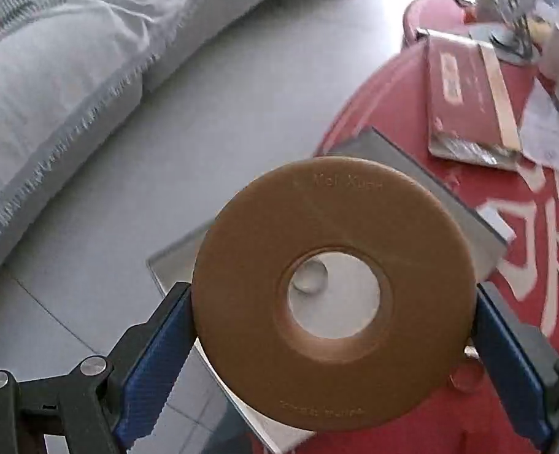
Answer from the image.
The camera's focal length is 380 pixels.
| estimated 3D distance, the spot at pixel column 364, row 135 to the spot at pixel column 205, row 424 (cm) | 64.4 |
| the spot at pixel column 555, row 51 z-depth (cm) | 46.7 |
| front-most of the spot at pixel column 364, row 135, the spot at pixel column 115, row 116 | spot at pixel column 364, row 135 |
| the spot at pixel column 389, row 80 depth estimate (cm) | 50.9 |
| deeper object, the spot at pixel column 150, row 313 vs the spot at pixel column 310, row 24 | spot at pixel column 310, row 24 |
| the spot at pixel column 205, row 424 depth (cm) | 70.1 |
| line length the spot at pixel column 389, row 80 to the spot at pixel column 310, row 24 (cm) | 111.1 |
